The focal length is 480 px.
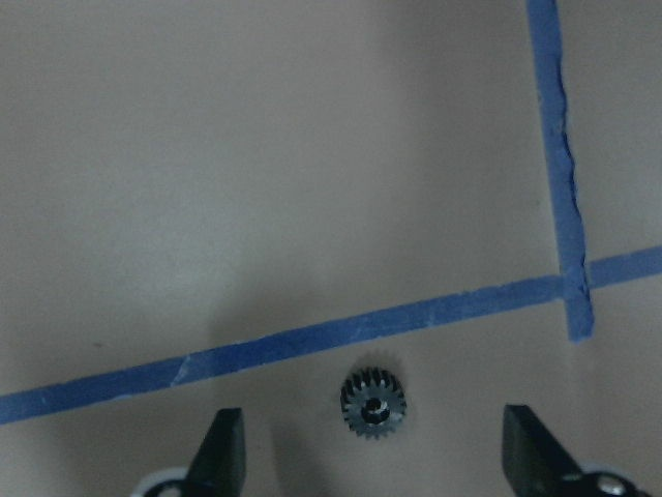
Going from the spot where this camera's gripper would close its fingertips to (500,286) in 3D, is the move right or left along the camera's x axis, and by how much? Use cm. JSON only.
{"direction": "right", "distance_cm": 4.5}

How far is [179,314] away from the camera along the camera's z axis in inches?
6.36

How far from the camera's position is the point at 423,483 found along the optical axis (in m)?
0.177

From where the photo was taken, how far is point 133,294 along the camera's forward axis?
16.0 centimetres

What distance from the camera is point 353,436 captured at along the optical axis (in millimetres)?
173

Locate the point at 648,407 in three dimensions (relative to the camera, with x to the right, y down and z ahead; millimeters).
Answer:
(117, 58, 178)

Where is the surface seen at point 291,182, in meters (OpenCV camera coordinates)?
(-0.014, -0.022, 0.156)

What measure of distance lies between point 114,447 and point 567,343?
0.540 feet

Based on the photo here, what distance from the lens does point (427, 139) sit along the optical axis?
157mm

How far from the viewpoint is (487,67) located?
0.154 meters

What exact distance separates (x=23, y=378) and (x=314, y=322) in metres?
0.101

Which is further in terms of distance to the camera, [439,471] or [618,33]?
[439,471]

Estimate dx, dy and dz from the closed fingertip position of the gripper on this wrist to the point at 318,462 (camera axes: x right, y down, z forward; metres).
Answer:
(-0.018, 0.019, 0.013)

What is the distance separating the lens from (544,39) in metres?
0.154

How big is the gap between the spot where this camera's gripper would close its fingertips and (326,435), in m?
0.021

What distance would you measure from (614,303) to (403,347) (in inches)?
3.02

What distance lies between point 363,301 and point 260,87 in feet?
0.255

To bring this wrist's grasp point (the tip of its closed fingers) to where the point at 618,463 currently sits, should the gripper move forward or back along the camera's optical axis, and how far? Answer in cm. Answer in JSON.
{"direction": "forward", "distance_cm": 2.0}

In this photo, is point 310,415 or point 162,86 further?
point 310,415

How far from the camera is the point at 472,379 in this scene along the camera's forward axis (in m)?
0.172

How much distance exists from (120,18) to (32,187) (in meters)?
0.060

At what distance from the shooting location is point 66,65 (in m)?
0.147

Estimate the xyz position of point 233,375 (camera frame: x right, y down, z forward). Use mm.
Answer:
(-35, 43, 166)

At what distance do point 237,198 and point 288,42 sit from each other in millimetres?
51

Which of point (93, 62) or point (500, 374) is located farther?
point (500, 374)
